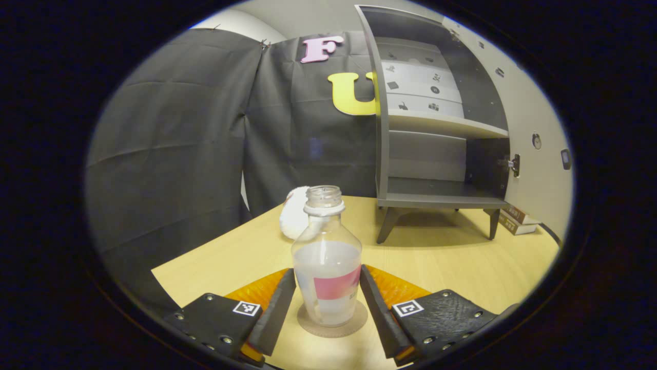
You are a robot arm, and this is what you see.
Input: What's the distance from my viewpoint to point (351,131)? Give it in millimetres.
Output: 750
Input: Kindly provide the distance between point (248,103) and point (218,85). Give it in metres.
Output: 0.270
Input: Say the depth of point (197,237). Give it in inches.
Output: 25.2
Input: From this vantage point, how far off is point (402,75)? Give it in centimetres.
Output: 50.1
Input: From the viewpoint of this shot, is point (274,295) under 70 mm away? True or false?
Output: False
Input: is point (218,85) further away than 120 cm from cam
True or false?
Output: False
